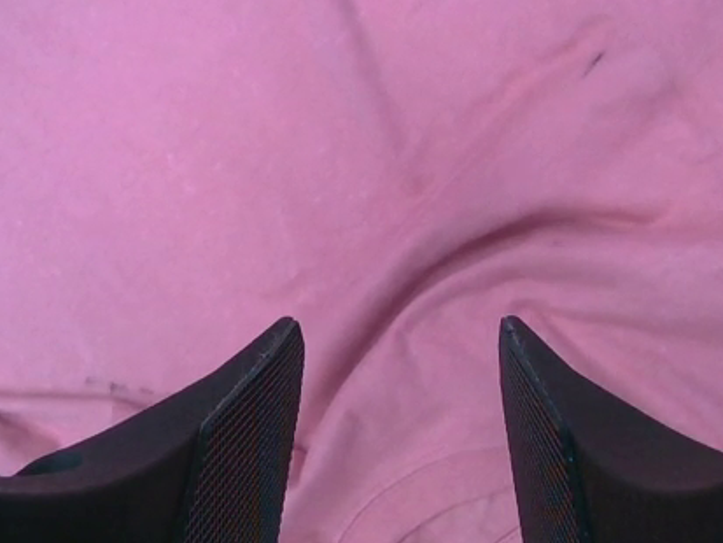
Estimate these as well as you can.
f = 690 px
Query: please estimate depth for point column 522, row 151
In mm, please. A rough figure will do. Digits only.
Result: 263
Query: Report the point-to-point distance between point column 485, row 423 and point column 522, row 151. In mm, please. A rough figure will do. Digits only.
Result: 111
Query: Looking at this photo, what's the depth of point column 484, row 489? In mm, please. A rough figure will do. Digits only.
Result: 285
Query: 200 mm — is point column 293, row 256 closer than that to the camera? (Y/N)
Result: N
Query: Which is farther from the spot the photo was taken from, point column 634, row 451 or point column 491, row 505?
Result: point column 491, row 505
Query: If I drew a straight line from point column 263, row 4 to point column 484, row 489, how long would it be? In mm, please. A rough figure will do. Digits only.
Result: 225
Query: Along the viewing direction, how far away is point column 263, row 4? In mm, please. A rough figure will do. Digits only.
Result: 295
